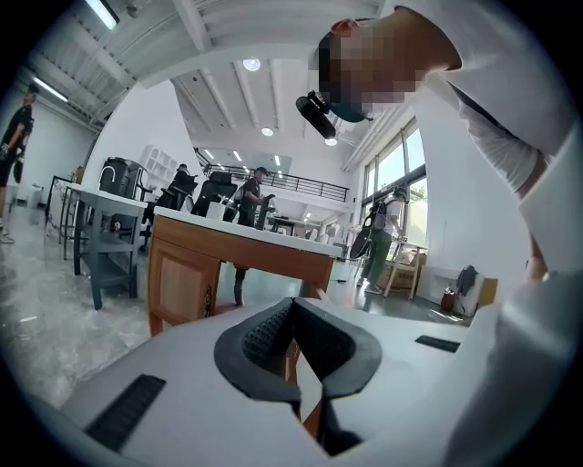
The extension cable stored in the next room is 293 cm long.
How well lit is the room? Brightly lit, by windows and ceiling lights.
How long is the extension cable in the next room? The extension cable is 293 cm long.
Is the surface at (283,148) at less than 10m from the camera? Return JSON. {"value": true}
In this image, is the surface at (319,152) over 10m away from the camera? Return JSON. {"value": false}
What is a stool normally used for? A stool is normally used for sitting on.
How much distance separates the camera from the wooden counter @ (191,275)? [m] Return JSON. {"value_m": 0.35}
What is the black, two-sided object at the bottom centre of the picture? It is the pair of jaws of a gripper.
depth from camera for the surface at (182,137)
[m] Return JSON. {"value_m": 2.98}
